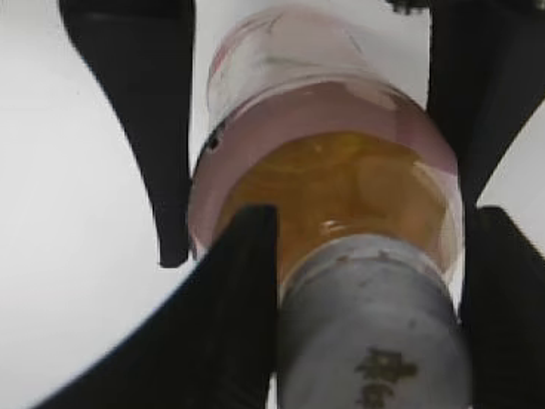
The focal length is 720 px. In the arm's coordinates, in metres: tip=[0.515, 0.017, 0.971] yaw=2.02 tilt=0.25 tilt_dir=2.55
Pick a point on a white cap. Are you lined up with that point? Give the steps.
White cap: pixel (375, 387)
Where the gripper would land: (373, 268)
Offset right in the picture ≈ -0.006 m
Offset up in the picture ≈ -0.004 m
Picture right, in the arm's axes = (cos(yaw), sin(yaw)) = (cos(2.02), sin(2.02)) = (-0.434, 0.901)
Picture up, in the arm's axes = (-sin(yaw), cos(yaw)) = (-0.901, -0.434)
Move = offset right × picture right + offset up × picture up = -0.006 × (-0.434, 0.901) + (-0.004) × (-0.901, -0.434) = (0.006, -0.004) m
New position = tip + move = (0.515, 0.017) + (0.006, -0.004) = (0.521, 0.013) m
Distance to move = √(0.006² + (-0.004)²) = 0.007 m
Lined up (within 0.02 m)? 0.007 < 0.02, so yes
